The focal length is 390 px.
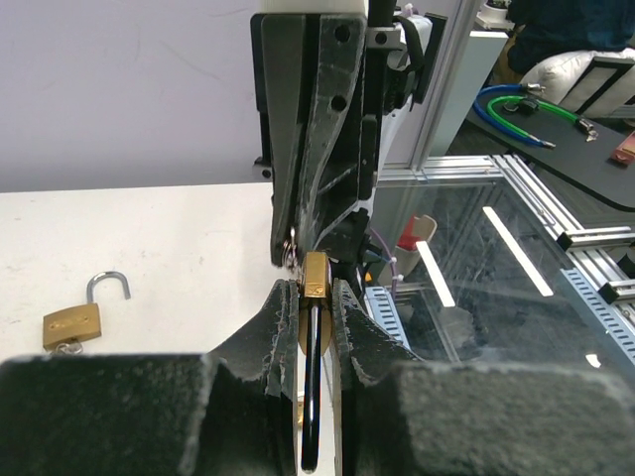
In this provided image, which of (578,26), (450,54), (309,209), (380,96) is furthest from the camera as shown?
(578,26)

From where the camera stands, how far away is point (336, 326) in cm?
9.7

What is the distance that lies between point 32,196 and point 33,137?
0.107 meters

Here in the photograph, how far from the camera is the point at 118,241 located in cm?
65.0

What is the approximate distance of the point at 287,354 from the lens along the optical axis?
0.265 ft

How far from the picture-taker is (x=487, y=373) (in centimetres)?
3.3

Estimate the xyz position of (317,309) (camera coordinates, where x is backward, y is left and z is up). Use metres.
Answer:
(-0.127, 0.000, -0.022)

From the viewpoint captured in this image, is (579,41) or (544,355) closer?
(544,355)

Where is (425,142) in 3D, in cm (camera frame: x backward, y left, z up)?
(-82.7, -22.8, 21.2)

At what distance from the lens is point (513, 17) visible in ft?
5.298

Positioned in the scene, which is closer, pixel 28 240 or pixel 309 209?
pixel 309 209

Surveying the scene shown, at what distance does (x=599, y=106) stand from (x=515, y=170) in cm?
95.4

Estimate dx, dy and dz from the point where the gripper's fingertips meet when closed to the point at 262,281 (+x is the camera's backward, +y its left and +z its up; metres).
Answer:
(-0.469, 0.088, -0.044)

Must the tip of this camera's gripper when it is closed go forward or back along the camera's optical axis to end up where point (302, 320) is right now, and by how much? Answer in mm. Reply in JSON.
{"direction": "back", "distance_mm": 22}

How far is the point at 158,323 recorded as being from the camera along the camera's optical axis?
550 mm

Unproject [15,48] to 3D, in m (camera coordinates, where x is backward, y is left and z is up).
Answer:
(-0.590, 0.463, 0.297)

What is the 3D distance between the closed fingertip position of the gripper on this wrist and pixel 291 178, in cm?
5.9

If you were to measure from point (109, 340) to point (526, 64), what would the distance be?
181.6cm

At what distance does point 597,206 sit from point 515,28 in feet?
3.715

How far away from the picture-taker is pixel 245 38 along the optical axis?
0.634 meters

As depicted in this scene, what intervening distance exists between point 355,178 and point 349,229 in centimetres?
30.6

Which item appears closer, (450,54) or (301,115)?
(301,115)

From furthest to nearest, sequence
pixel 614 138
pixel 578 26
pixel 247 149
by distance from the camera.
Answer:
pixel 578 26 → pixel 614 138 → pixel 247 149

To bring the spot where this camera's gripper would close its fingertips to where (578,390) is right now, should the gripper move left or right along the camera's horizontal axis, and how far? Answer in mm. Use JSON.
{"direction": "right", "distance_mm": 22}

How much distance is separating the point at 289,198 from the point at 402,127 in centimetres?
69.1

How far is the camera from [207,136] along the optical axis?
29.59 inches

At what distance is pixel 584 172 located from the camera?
951 millimetres
